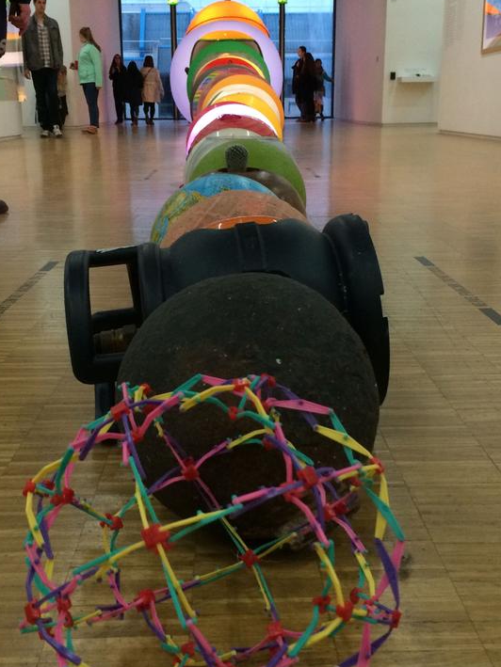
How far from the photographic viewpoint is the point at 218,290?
111cm

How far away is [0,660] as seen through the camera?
868 millimetres

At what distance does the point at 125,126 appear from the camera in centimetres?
1459

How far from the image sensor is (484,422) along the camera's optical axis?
1.48 metres

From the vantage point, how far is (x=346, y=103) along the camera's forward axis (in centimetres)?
1831

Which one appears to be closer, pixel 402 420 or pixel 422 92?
pixel 402 420

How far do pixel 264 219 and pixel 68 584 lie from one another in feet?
3.08

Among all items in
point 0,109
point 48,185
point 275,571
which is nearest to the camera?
point 275,571

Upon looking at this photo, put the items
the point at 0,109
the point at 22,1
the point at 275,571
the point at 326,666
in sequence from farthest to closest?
1. the point at 0,109
2. the point at 22,1
3. the point at 275,571
4. the point at 326,666

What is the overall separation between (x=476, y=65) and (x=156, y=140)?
3.94m

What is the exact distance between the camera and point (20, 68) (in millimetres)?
11987

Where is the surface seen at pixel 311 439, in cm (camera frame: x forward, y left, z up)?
(100, -7, -13)

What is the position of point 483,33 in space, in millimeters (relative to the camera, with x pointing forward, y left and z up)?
(10008, -2740, 3530)

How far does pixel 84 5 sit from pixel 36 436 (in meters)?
14.1

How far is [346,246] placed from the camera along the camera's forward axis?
4.36 feet

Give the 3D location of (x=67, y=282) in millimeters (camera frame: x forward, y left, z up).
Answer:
(1269, 276, 76)

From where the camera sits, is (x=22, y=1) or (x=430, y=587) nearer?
(x=430, y=587)

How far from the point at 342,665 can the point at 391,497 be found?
455mm

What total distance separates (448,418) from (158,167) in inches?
192

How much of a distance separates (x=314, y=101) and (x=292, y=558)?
50.9 feet

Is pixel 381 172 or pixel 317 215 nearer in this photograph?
pixel 317 215

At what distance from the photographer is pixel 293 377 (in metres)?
1.01

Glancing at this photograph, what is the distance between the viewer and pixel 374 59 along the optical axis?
15.0 meters
